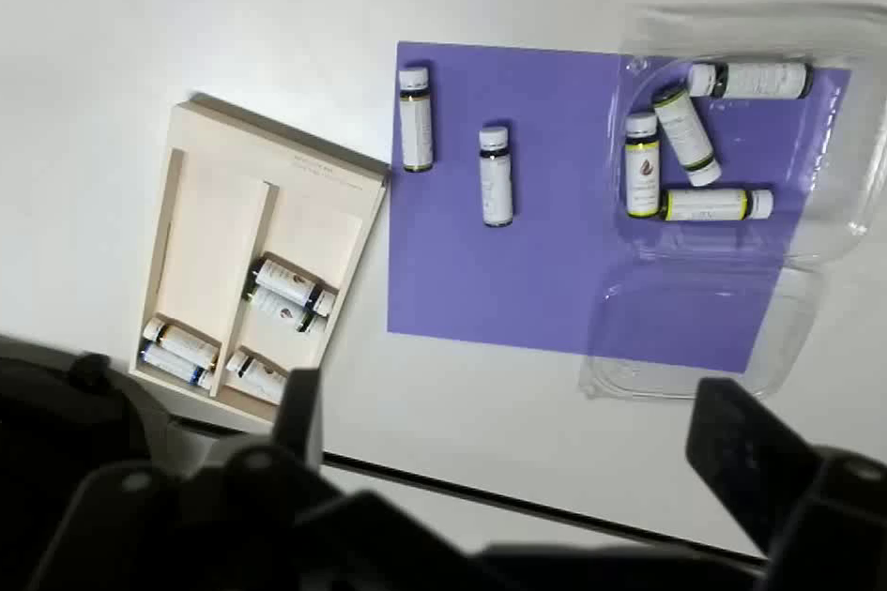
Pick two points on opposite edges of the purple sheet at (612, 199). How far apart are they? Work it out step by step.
True size ≈ 25.8 cm
Edges: (601, 355), (623, 56)
Size in the image = √((623 − 601)² + (355 − 56)²) = 300 px
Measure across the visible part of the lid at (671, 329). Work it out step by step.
True size ≈ 17.9 cm
Edges: (590, 326), (805, 336)
Size in the image = √((805 − 590)² + (336 − 326)²) = 215 px
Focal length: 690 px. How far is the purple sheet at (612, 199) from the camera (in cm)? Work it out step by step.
Distance = focal length × true size / size in the image = 690 × 25.8 / 300 = 59.3 cm
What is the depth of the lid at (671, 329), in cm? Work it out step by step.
Distance = focal length × true size / size in the image = 690 × 17.9 / 215 = 57.4 cm
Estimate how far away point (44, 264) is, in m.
0.68
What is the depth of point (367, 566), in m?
0.09
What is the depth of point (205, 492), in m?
0.11
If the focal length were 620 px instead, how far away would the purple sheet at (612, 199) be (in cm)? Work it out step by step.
Distance = focal length × true size / size in the image = 620 × 25.8 / 300 = 53.3 cm
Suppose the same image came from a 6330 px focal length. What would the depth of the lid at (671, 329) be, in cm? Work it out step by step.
Distance = focal length × true size / size in the image = 6330 × 17.9 / 215 = 527.0 cm
